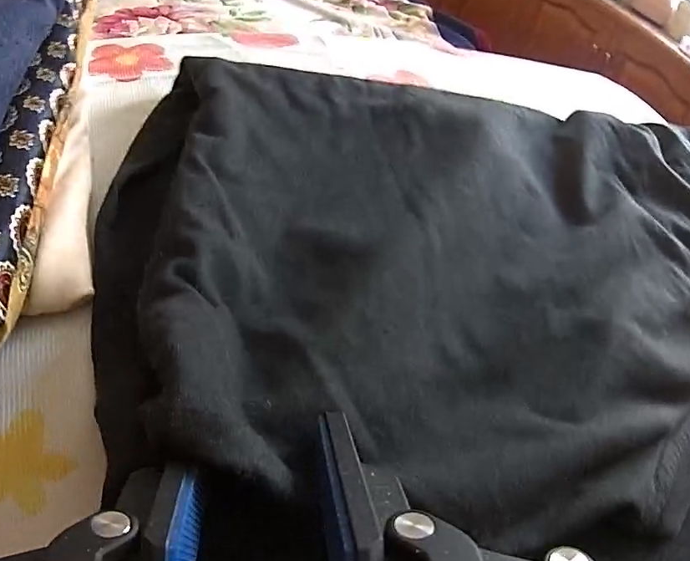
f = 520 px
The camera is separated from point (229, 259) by 15.2 cm.
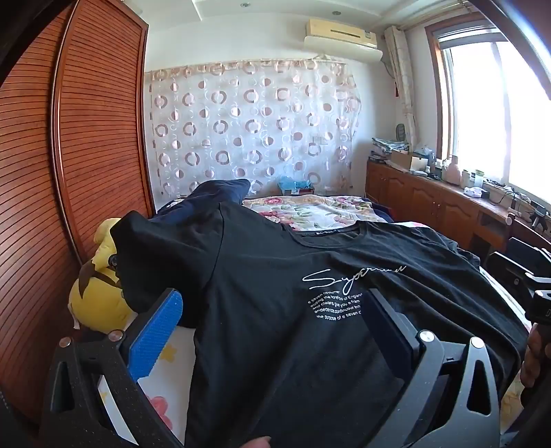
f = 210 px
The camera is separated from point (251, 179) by 213.3 cm.
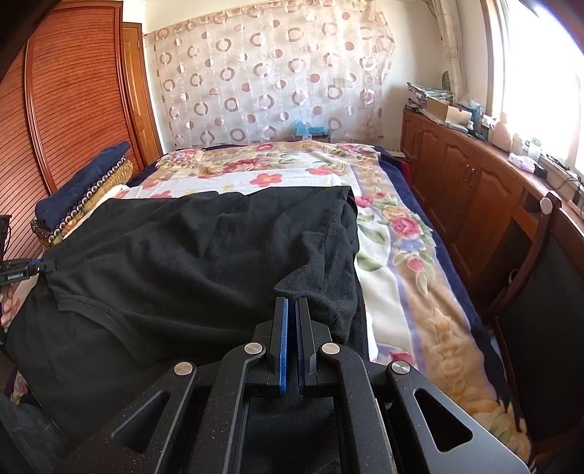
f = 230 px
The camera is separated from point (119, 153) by 46.1 cm.
